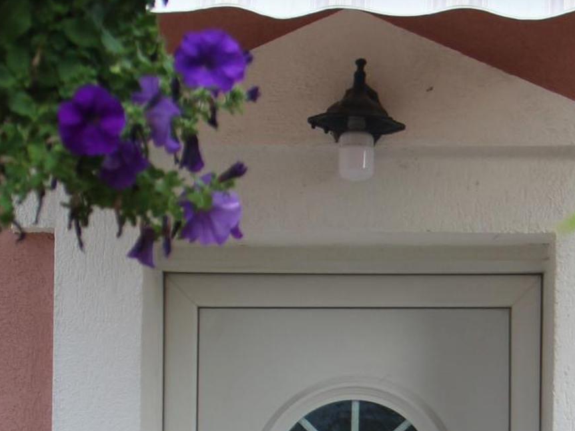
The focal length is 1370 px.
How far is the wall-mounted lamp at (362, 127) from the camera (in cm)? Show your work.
Endpoints: (363, 58), (350, 180)
Physical span: about 28.5 cm
Span in the image = sqrt((363 - 350)^2 + (180 - 58)^2) = 123 px
Distance = focal length * physical span / span in the image = 1370 * 28.5 / 123 = 317.4 cm
